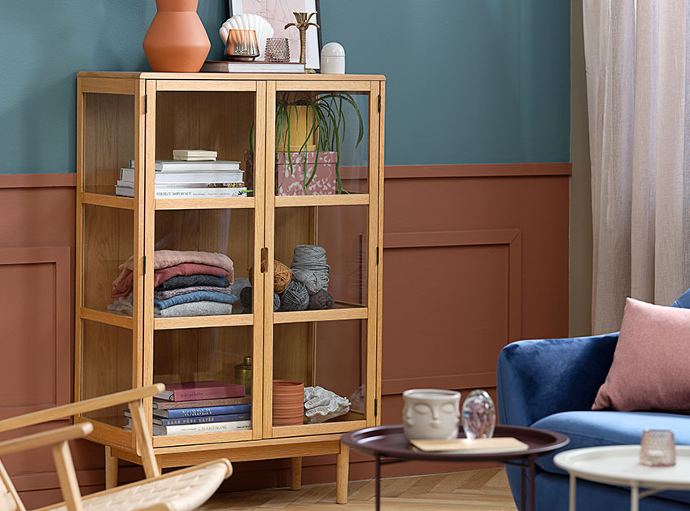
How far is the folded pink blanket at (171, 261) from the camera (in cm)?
548.8
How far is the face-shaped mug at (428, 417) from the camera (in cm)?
348.7
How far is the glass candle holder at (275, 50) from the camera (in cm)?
579.3
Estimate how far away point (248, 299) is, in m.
5.632
